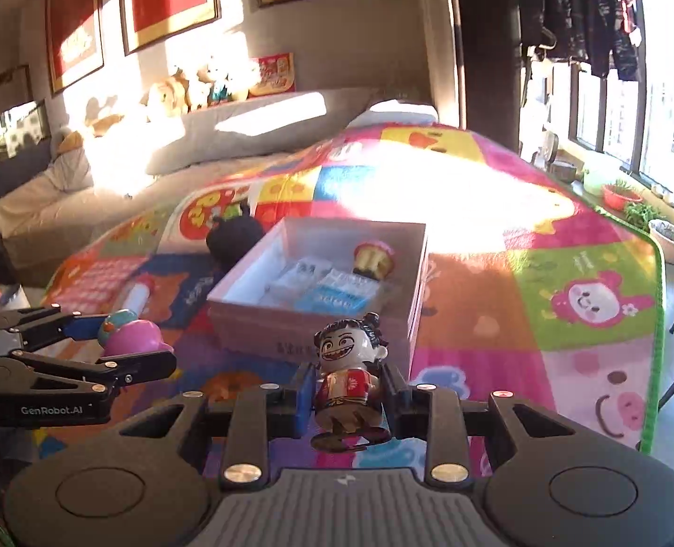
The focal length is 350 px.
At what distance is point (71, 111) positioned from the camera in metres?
1.82

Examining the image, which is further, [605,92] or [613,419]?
[605,92]

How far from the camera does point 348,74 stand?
4.873ft

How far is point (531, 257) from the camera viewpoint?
1.428 ft

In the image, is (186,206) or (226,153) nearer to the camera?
(186,206)

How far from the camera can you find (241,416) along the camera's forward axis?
0.246ft

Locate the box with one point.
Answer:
(313, 309)

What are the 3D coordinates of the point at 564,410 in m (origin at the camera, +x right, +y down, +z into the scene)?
(0.197, 0.118, 0.241)

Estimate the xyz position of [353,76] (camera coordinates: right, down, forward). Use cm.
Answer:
(7.5, -93.8, 148.7)

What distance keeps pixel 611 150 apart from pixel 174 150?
3495 mm

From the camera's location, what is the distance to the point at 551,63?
4.292ft

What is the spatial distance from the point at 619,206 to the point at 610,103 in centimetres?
134.6

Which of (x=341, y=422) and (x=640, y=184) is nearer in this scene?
(x=341, y=422)

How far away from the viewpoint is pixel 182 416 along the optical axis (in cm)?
7.4

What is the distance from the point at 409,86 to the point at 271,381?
1407 mm

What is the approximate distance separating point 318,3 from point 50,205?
1.93 metres

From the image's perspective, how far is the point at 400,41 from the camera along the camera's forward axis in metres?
1.36

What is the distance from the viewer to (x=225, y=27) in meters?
1.45
